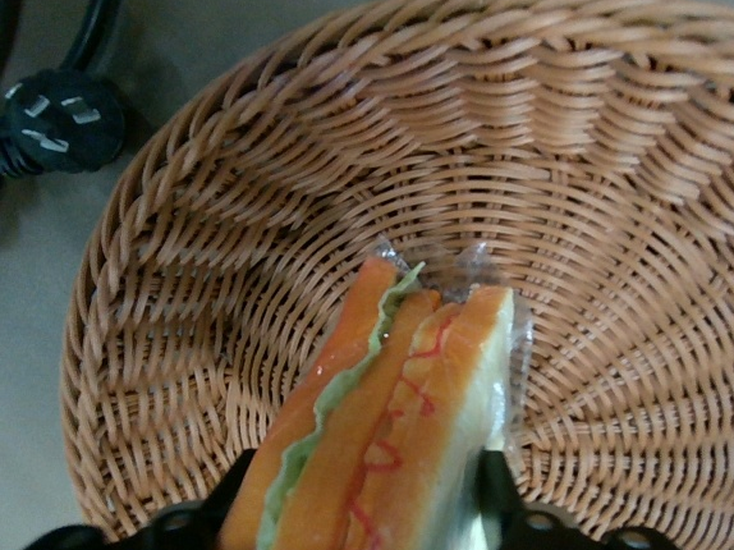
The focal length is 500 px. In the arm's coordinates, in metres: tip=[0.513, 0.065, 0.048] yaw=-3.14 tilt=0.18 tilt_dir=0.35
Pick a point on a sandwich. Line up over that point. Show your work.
Sandwich: pixel (385, 444)
Going straight down, the gripper lands at: (397, 418)
Gap right in the picture ≈ 0.011 m (measured in the arm's xy plane; from this camera angle, the point appears left of the landing spot)
Gap up in the picture ≈ 0.028 m (measured in the arm's xy plane; from this camera angle, the point appears below the landing spot)
Picture right, in the arm's axes = (cos(yaw), sin(yaw)) = (cos(-3.14), sin(-3.14)) = (-1.000, -0.002)
Picture up, in the arm's axes = (-sin(yaw), cos(yaw)) = (0.002, -1.000)
Move = gap right × picture right + gap up × picture up = 0.011 × (-1.000, -0.002) + 0.028 × (0.002, -1.000) = (-0.011, -0.028) m
Target = tip + move = (0.513, 0.065) + (-0.011, -0.028) = (0.502, 0.037) m
Distance to move = √((-0.011)² + (-0.028)²) = 0.030 m
Already lined up (within 0.02 m)? 0.030 ≥ 0.02, so no
